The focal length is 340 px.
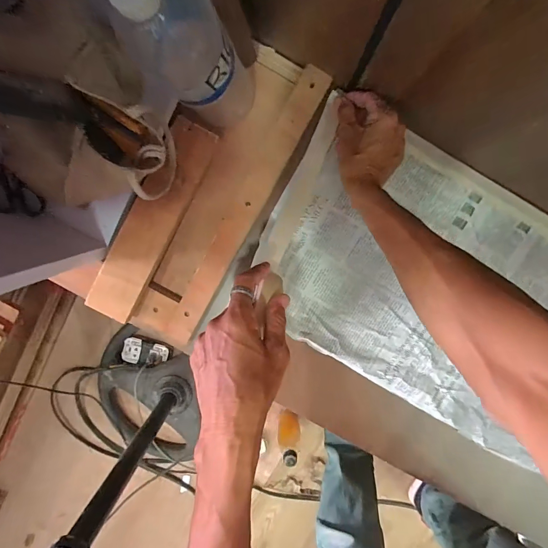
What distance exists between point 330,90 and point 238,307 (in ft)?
1.053

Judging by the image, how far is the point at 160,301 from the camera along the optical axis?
48.1cm

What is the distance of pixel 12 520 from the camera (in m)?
1.033

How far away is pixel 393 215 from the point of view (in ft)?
1.110

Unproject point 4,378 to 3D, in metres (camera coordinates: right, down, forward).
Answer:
(-0.575, 0.223, 0.735)

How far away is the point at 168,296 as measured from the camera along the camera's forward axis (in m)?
0.481

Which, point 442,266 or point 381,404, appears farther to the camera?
point 381,404

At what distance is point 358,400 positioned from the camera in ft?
1.718

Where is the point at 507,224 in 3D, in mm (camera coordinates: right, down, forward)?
(317, -68, 467)

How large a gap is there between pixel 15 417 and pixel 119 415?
0.272 m

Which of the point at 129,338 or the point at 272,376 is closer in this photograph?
the point at 272,376

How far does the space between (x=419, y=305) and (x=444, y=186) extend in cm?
23.0

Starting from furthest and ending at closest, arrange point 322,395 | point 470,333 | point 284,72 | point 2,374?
point 2,374 → point 322,395 → point 284,72 → point 470,333

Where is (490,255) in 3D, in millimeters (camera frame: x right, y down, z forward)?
(295, -25, 469)

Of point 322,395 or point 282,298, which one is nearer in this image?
point 282,298

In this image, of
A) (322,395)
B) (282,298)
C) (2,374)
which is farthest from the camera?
(2,374)

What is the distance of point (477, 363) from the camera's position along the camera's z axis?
25.2cm

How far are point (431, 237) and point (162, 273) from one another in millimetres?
358

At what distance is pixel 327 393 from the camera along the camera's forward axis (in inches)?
20.35

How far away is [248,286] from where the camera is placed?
30.4 centimetres

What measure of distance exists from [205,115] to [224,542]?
1.440 feet

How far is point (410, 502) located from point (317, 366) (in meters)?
0.734

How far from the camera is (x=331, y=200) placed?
0.471m
